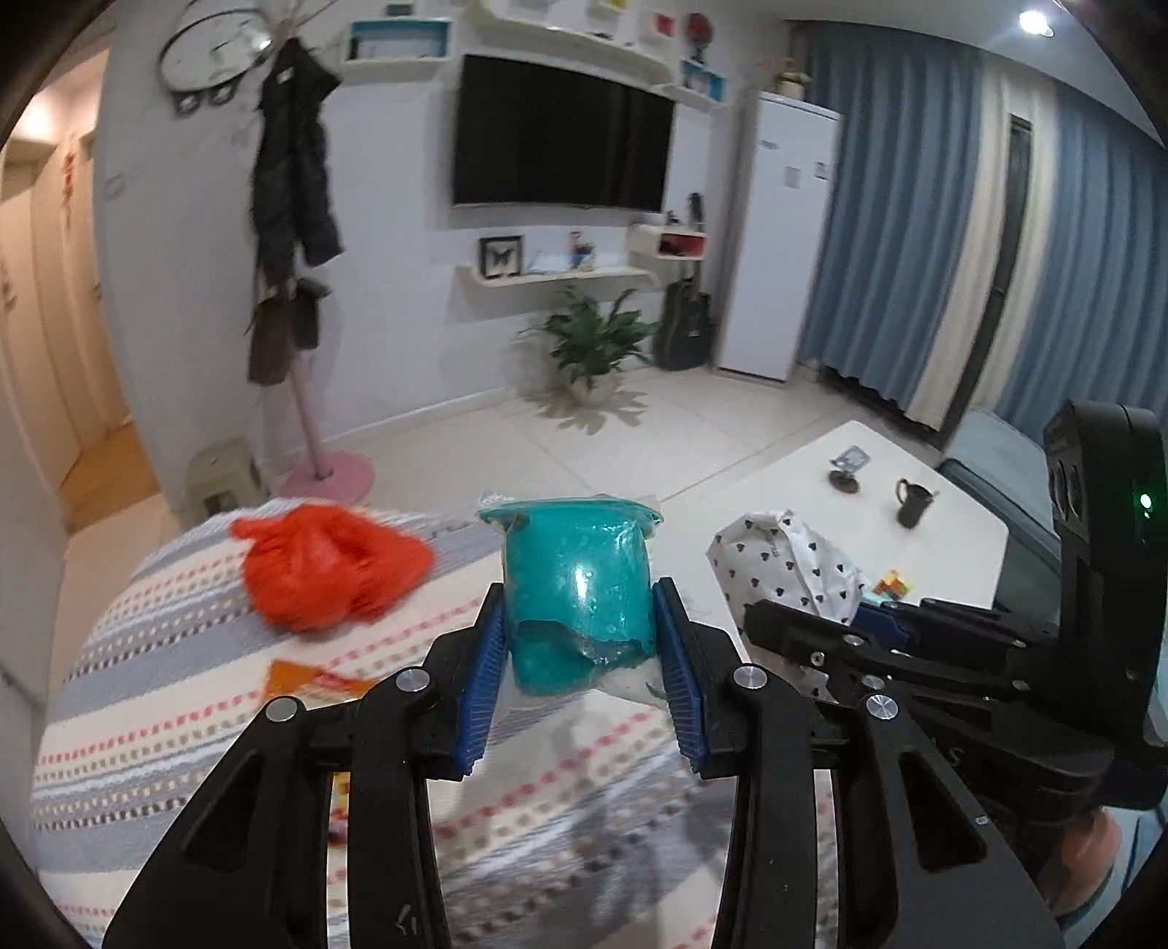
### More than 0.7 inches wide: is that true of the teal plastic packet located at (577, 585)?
yes

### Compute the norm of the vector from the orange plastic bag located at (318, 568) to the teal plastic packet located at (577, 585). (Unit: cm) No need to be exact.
Looks like 20 centimetres.

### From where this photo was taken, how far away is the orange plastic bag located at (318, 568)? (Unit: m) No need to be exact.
0.23 metres from the camera.

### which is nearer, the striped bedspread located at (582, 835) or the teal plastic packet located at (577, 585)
The teal plastic packet is nearer.

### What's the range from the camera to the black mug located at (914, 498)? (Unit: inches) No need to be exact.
About 34 inches.

